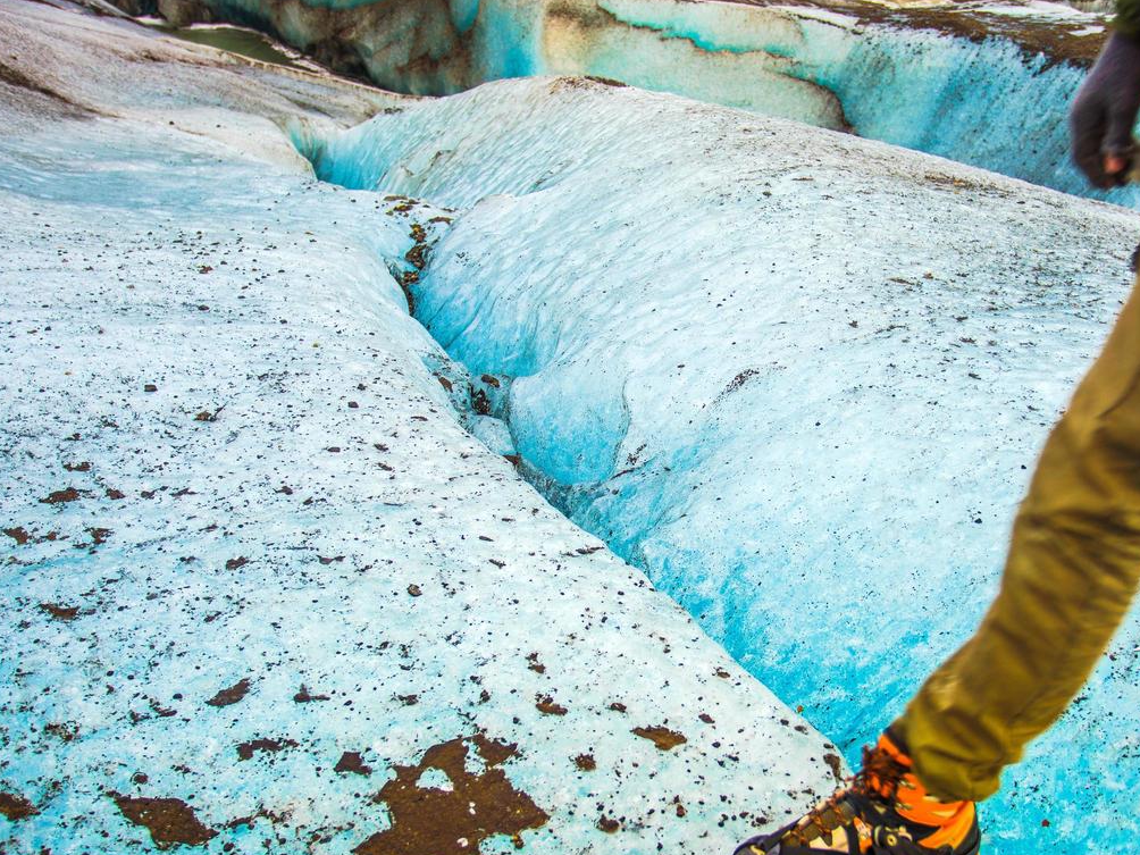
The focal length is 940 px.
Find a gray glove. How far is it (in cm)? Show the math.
Pixel: (1109, 112)
Edge pixels: (1095, 184), (1124, 38)
Size in the image = √((1124 − 1095)² + (184 − 38)²) = 149 px
Real size ≈ 16.6 cm
Distance from the camera = focal length × real size / size in the image = 940 × 16.6 / 149 = 104.7 cm
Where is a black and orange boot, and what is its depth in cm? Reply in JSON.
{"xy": [856, 852], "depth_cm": 109.0}
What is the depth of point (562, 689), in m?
1.446
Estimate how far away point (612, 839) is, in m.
1.247
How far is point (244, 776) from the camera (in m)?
1.267
